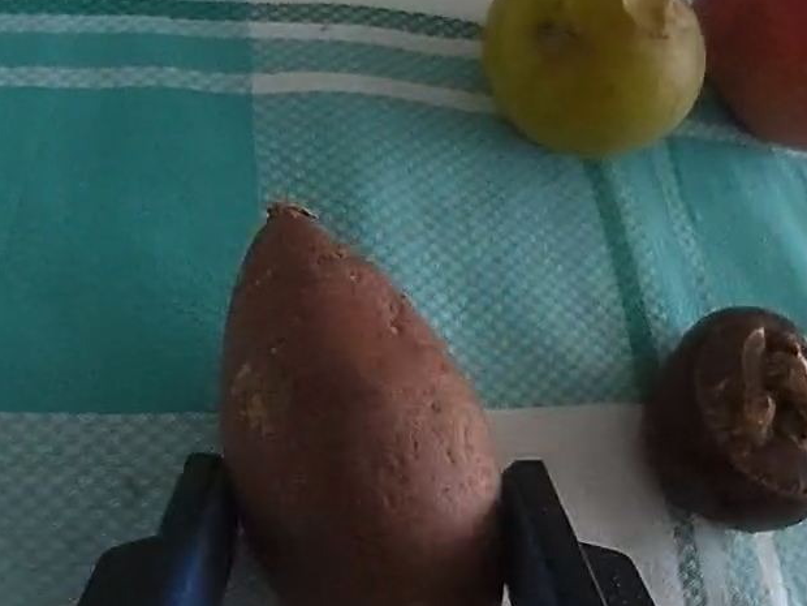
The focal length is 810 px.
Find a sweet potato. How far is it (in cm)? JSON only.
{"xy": [353, 430], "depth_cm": 10.4}
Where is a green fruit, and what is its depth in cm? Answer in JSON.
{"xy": [591, 47], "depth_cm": 15.2}
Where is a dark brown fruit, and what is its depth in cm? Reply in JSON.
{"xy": [743, 412], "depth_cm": 13.4}
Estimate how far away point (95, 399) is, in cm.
13.1
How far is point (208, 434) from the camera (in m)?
0.13
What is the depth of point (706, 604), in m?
0.14
